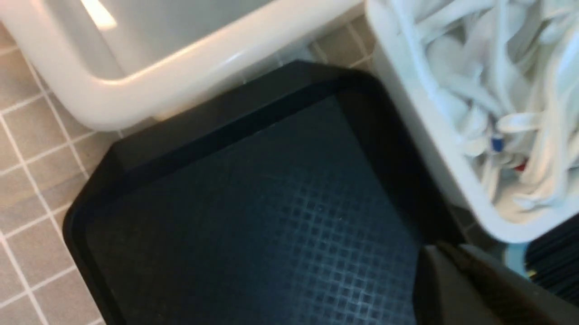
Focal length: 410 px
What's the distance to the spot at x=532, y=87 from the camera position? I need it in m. Around 0.341 meters.
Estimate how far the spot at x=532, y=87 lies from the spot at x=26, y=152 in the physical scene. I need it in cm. Just about 42.4 centimeters.
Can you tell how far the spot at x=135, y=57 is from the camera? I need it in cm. That's 36.4 centimeters.
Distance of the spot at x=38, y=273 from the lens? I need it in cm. Around 33.4 centimeters.
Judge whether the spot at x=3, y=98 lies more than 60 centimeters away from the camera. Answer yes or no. No
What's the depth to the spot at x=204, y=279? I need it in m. It's about 0.350 meters away.
